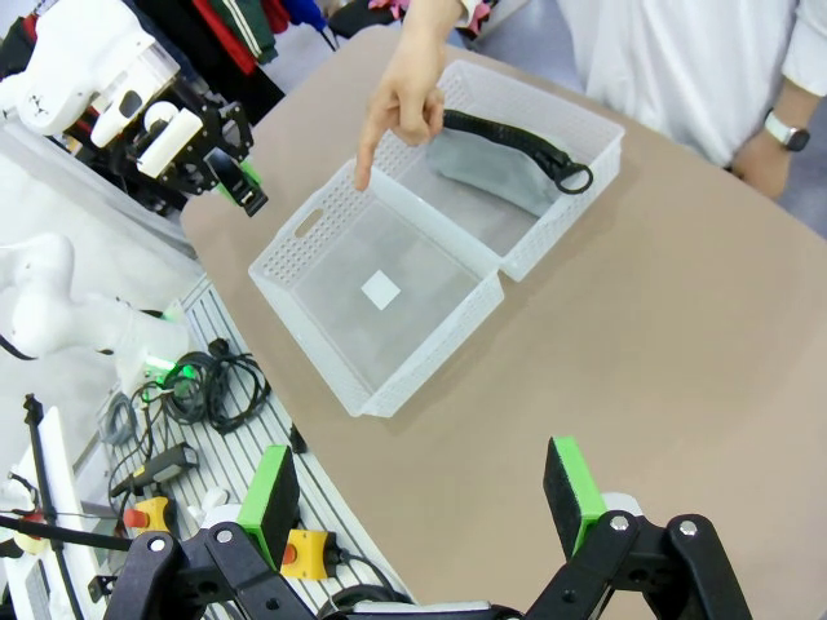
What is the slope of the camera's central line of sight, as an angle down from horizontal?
56 deg

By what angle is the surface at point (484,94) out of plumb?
12 deg

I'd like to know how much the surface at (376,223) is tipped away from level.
2 deg

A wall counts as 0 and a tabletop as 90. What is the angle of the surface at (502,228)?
89 deg

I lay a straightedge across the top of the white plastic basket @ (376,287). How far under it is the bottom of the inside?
7.2cm

